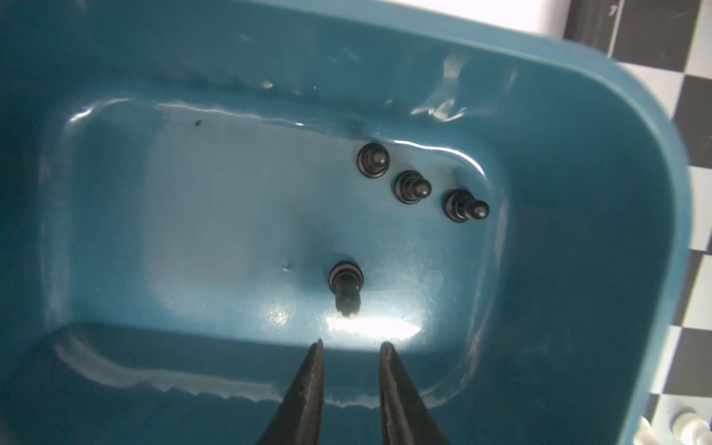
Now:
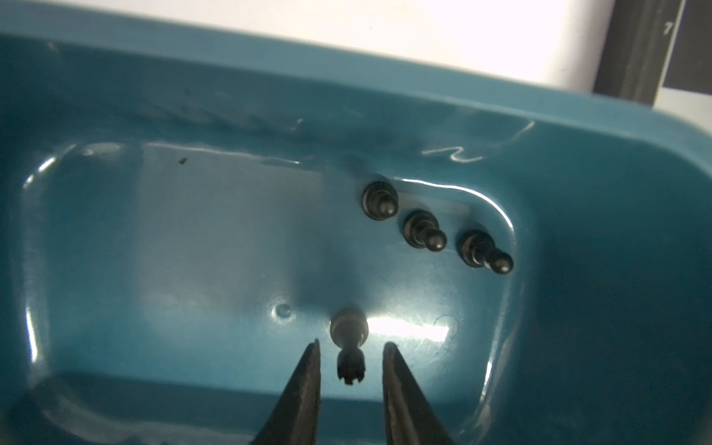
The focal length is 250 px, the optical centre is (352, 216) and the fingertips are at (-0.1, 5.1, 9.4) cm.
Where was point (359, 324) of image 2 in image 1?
[354, 273]
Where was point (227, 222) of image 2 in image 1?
[237, 180]
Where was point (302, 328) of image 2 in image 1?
[303, 281]
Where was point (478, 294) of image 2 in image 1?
[461, 249]
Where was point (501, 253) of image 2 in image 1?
[478, 201]
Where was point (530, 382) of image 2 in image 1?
[508, 325]
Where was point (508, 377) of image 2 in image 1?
[490, 325]
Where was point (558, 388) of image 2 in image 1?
[531, 324]
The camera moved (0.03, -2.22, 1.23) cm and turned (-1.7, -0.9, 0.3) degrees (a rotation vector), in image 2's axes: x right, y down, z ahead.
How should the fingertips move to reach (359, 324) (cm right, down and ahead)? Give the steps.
Same point in image 1: (354, 273)
Lens distortion: small
With the camera's turn undone = (354, 273) rotated by (1.7, 0.9, -0.3) degrees = (358, 265)
Disparity in y = 265 - 324 = -59 px
Pixels from centre = 265 - 216 = 49 px
Depth = (focal length * move down - pixels from centre * move ahead) / disparity = (250 * (-2.22) - 49 * 1.23) / (-59) = (-555 - 60.27) / (-59) = -615.27 / (-59) = 10.4 cm
Right of the camera: about 0.3 cm
Down from the camera: about 4.2 cm
From the fingertips = (right, down, depth) - fingertips = (0.3, 4.2, 10.4) - (-0.1, 5.1, 9.4) = (0.4, -0.9, 1.0) cm
Would closing now pinch that exact spot? maybe
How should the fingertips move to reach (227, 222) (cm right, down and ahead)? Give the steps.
Same point in image 1: (237, 180)
Lens distortion: small
With the camera's turn undone = (237, 180) rotated by (1.7, 0.9, -0.3) degrees = (241, 173)
Disparity in y = 173 - 222 = -49 px
Pixels from centre = 173 - 216 = -43 px
Depth = (focal length * move down - pixels from centre * move ahead) / disparity = (250 * (-2.22) - (-43) * 1.23) / (-49) = (-555 - (-52.89)) / (-49) = -502.11 / (-49) = 10.2 cm
Right of the camera = (x - centre x) * depth / focal length = (227 - 352) * 10.2 / 250 = -5.1 cm
Down from the camera = (y - centre y) * depth / focal length = (222 - 216) * 10.2 / 250 = 0.2 cm
From the fingertips = (right, down, depth) - fingertips = (-5.1, 0.2, 10.2) - (-0.1, 5.1, 9.4) = (-5.0, -4.9, 0.8) cm
Would closing now pinch that exact spot? no
